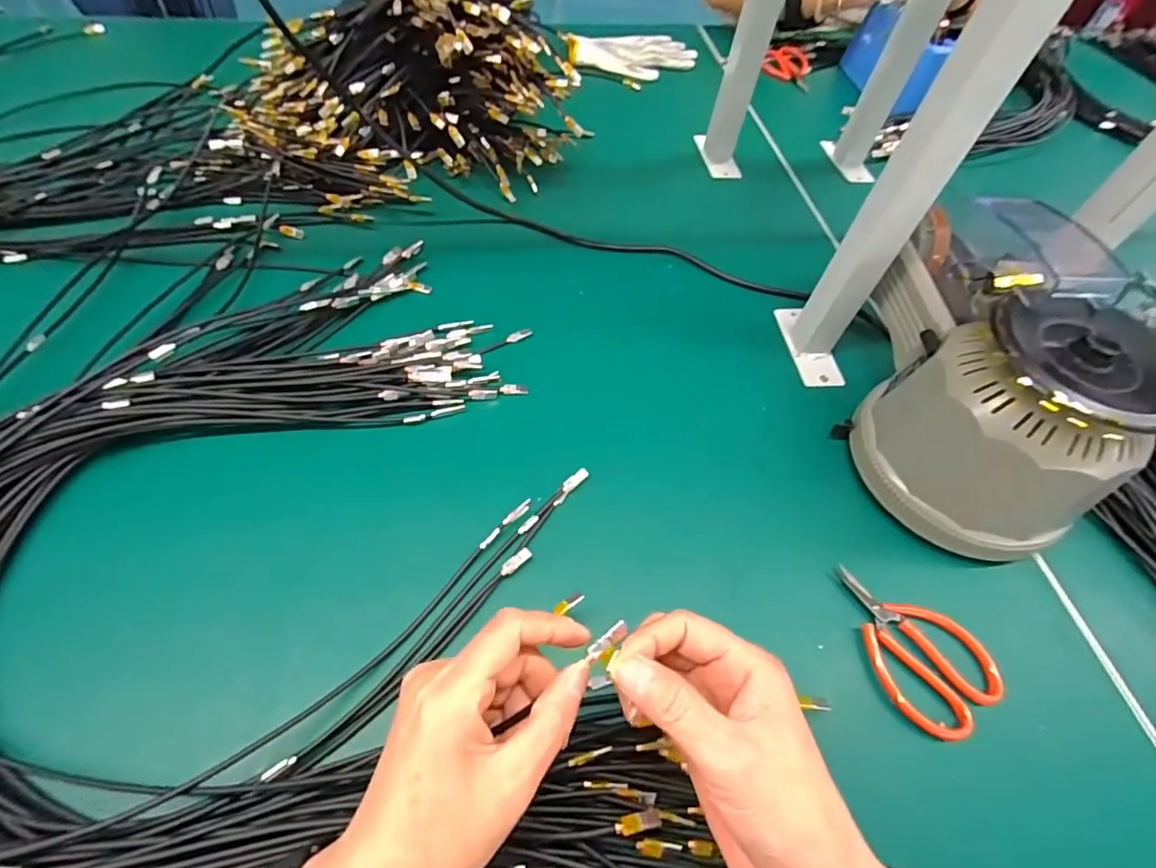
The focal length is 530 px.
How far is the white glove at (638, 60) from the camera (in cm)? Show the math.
Edge pixels: (567, 54), (697, 58)
Physical size: about 20.5 cm
Size in pixels = sqrt((697 - 567)^2 + (58 - 54)^2) = 130 px
Depth = focal length * physical size / size in pixels = 530 * 20.5 / 130 = 83.6 cm
